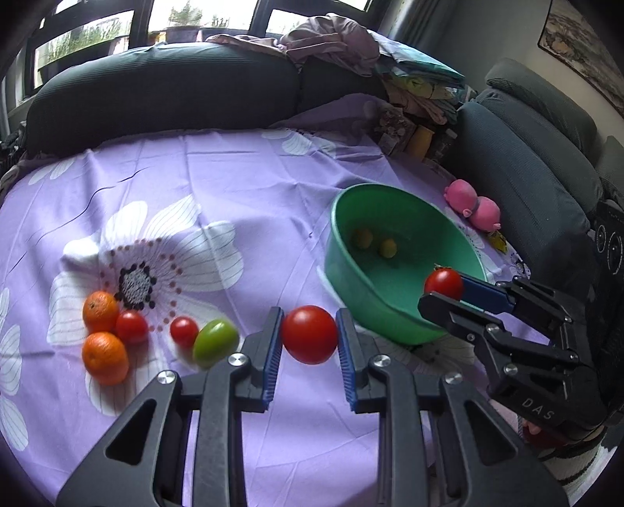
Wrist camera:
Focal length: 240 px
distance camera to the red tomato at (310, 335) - 3.9in
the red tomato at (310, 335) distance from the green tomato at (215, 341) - 4.2in
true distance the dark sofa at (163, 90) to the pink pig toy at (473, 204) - 30.5in
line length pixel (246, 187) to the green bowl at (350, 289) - 8.9in
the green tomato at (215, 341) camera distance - 6.6in
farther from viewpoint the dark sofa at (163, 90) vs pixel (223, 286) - the dark sofa at (163, 90)
